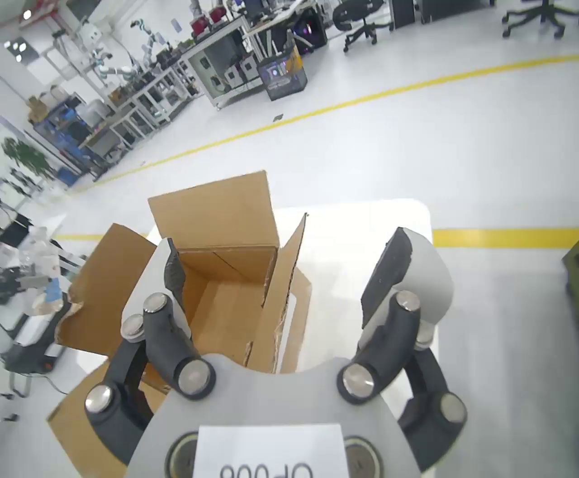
**Question:** Find the distance between the brown cardboard box seen at [217, 218] and the camera. Measure in m. Return JSON.
**Answer:** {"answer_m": 0.377}

**Question:** How far away does the spot at [328, 31] sit from the point where this was shot? Measure in m. Return JSON.
**Answer:** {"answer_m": 3.389}

**Question:** Report the point-to-point distance between the spot at [254, 48] and the brown cardboard box seen at [217, 218]. Measure in m. Return JSON.
**Answer:** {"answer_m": 3.120}

**Question:** Which is the far one, the spot at [91, 138] or the spot at [158, 267]? Return JSON.
**Answer:** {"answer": "spot at [91, 138]"}

**Question:** The spot at [375, 294] — depth? Measure in m. Return JSON.
**Answer:** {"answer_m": 0.092}

**Question:** Which one is farther, camera-wise: the spot at [349, 404] or the spot at [254, 48]? Return JSON.
**Answer:** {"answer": "spot at [254, 48]"}

